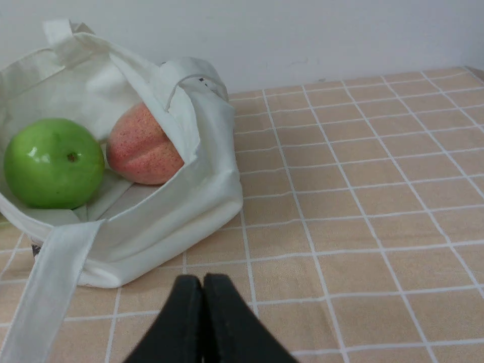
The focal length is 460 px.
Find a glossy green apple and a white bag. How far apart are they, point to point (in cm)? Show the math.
Glossy green apple: pixel (53, 153), depth: about 36.2 cm
White bag: pixel (79, 81), depth: about 44.2 cm
Offset in the image plane: about 7.6 cm
Depth offset = 44.2 - 36.2 = 8.0 cm
Straight-line distance = sqrt(offset in the image plane^2 + depth offset^2) = sqrt(7.6^2 + 8.0^2) = 11.0 cm
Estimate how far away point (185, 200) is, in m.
0.307
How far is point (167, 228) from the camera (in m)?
0.310
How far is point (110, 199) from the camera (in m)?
0.421
